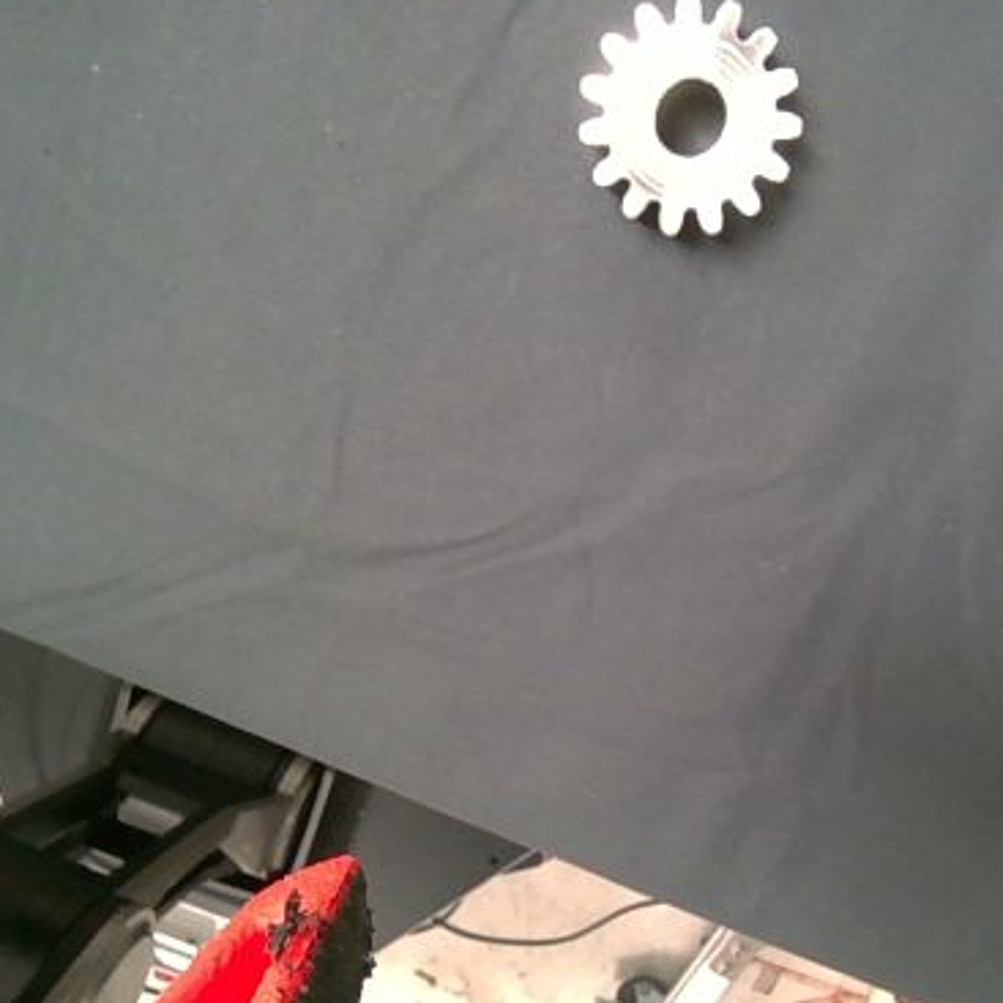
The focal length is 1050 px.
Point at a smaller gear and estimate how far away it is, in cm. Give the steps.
Position in the image: (681, 47)
Edges: (590, 119), (781, 108)
Span in the image = √((781 − 590)² + (119 − 108)²) = 191 px
True span ≈ 4.7 cm
Distance from the camera = focal length × true span / span in the image = 1050 × 4.7 / 191 = 25.8 cm
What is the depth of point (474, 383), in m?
0.291
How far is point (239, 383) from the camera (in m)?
0.293
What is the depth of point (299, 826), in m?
0.972
